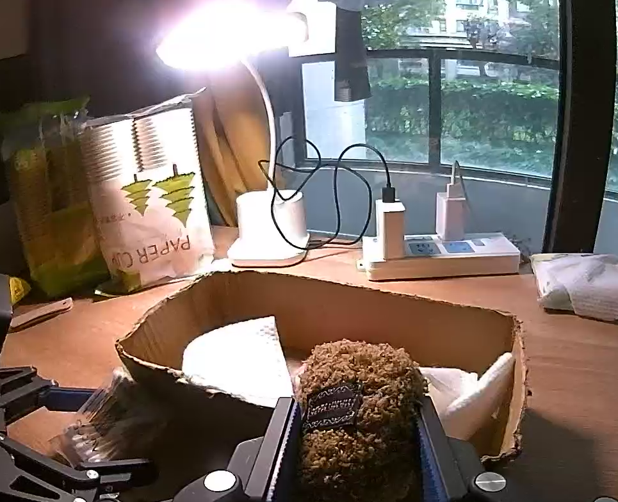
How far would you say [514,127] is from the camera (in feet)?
1.71

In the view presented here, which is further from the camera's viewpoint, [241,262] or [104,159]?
[241,262]

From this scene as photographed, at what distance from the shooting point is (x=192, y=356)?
0.27 metres

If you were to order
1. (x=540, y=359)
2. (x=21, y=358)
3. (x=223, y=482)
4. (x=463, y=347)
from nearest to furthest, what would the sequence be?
(x=223, y=482) → (x=463, y=347) → (x=540, y=359) → (x=21, y=358)

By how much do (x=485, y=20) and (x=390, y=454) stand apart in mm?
604

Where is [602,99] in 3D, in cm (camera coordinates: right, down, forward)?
(37.9, -22.1, 39.2)

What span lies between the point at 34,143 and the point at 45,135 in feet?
0.06

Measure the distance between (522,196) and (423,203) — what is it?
0.16 meters

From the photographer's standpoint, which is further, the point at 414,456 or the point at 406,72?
the point at 406,72

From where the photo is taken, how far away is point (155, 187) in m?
0.43

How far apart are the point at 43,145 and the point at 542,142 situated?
68.9 centimetres

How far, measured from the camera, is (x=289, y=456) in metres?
0.09

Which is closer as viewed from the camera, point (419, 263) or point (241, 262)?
point (419, 263)

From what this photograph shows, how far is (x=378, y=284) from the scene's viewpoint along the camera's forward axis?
0.44 metres

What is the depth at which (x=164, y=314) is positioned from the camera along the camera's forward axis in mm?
301

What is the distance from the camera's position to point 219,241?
592mm

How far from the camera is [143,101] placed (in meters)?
0.53

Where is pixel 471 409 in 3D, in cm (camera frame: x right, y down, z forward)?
(8.7, 8.4, 18.6)

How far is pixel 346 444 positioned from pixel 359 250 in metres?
0.44

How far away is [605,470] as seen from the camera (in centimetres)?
17.2

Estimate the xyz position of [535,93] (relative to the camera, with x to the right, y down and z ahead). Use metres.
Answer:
(0.325, -0.247, 0.485)

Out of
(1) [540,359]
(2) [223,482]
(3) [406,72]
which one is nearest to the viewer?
(2) [223,482]

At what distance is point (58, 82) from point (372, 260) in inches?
22.91
